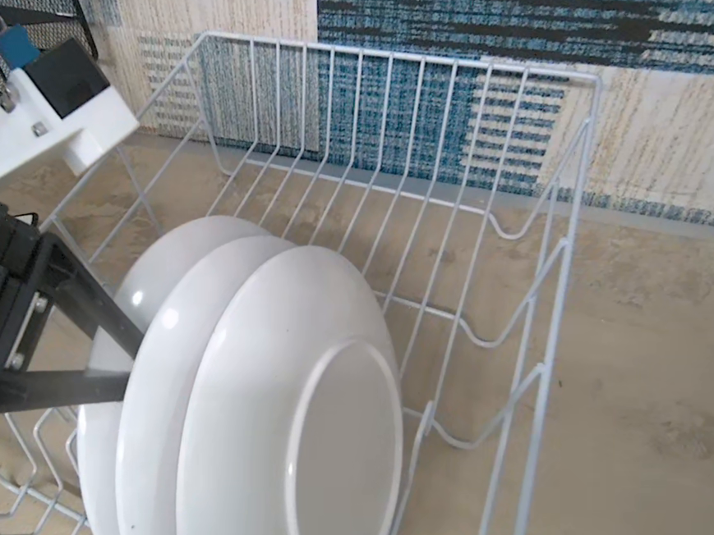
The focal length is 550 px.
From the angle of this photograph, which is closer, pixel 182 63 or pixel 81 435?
pixel 81 435

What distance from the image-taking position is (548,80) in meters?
0.50

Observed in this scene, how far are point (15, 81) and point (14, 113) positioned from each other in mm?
12

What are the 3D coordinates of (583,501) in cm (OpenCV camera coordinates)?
(13.3, 13.6, 37.5)

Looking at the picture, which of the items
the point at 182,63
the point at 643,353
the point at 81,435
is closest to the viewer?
the point at 81,435

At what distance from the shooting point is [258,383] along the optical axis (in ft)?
0.71

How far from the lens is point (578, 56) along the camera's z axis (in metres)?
0.48

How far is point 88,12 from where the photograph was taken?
1.810 ft

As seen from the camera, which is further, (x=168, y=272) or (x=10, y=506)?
(x=10, y=506)

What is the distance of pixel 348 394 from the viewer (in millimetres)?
268

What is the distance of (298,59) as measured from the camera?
53.3 centimetres

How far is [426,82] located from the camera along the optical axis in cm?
52.2

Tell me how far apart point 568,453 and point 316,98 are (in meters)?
0.36

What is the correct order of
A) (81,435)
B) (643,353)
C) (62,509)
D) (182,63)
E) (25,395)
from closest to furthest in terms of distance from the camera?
(25,395) → (81,435) → (62,509) → (643,353) → (182,63)

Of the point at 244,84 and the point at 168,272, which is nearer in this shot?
the point at 168,272

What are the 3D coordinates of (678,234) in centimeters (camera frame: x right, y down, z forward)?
(25.4, -2.4, 52.7)

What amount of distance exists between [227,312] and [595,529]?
0.27 m

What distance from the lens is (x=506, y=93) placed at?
20.24 inches

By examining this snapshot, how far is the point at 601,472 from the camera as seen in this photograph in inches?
15.26

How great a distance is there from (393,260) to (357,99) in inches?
6.22

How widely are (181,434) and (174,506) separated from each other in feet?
0.09

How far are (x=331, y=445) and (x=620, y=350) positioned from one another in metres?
0.27

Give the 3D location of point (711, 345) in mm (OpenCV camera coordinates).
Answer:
(240, 53, 451)
